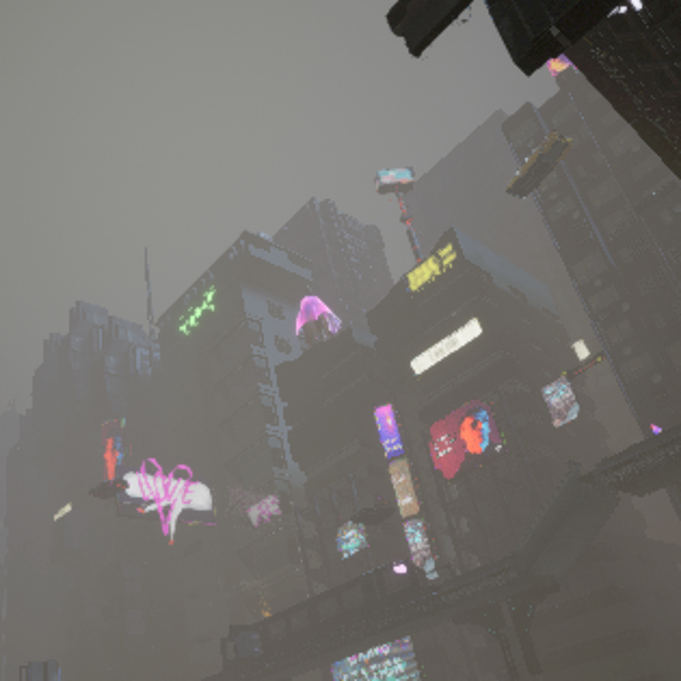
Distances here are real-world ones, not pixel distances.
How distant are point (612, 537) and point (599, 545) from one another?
6.17ft

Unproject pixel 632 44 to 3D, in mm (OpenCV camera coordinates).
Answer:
(6797, -6778, 17542)

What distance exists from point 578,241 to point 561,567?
25.1 metres

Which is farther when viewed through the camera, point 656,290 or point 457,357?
point 457,357

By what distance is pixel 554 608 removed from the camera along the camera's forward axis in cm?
4994

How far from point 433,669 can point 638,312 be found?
32.2 metres

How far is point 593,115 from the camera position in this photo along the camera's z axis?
195 ft

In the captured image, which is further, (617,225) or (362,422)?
(362,422)

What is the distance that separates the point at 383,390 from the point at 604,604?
2965 cm

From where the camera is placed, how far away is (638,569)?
51377mm

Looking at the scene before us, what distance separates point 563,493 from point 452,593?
9.67 meters

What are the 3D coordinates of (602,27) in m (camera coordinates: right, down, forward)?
(6.19, -7.31, 17.85)

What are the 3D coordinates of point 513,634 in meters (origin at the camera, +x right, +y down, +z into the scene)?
(10.83, 18.73, 42.30)

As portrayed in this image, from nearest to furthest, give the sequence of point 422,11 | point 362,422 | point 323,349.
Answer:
point 422,11 → point 362,422 → point 323,349

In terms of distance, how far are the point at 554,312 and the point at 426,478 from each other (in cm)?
2187

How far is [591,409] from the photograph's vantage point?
67.4 meters

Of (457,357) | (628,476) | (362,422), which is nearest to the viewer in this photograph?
(628,476)

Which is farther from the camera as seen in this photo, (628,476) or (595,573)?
(595,573)

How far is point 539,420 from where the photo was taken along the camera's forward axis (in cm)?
5790

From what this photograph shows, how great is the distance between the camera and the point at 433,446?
191 ft

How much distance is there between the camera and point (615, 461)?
127 feet

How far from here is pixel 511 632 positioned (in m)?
42.3

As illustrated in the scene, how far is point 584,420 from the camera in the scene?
6393 cm
